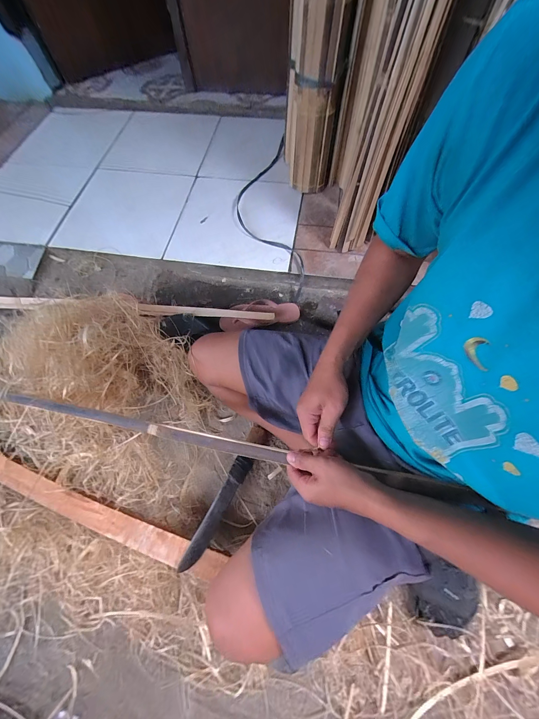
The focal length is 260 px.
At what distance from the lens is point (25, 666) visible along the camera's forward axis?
50.2cm

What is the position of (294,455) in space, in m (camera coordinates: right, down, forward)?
(0.037, 0.146, 0.402)

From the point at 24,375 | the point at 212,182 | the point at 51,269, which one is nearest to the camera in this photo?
the point at 24,375

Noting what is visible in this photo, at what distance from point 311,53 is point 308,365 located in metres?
0.78

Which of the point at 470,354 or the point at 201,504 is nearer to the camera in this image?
the point at 470,354

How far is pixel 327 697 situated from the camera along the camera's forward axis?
47.2 centimetres

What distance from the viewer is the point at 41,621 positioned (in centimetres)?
52.2

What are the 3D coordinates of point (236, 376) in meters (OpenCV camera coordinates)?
(-0.075, 0.039, 0.586)

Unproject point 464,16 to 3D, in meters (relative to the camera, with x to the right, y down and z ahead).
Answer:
(0.382, -0.672, 0.529)

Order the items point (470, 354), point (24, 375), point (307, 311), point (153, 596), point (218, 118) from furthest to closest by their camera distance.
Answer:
point (218, 118), point (307, 311), point (24, 375), point (153, 596), point (470, 354)

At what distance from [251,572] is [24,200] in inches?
53.76

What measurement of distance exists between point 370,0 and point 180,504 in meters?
1.21

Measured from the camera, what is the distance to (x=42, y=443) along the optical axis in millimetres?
627

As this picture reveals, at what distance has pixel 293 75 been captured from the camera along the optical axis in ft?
2.46

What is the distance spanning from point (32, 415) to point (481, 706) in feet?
3.55

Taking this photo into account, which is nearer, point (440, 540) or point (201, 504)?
point (440, 540)

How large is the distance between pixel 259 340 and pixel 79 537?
1.869ft

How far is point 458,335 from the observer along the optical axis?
0.27 m

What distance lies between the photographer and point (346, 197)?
71.2 cm

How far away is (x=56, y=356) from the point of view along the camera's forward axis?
584 millimetres

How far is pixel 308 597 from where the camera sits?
1.110 ft

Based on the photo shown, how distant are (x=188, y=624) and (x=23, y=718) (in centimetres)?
33.1

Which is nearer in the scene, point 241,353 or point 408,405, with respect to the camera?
point 408,405
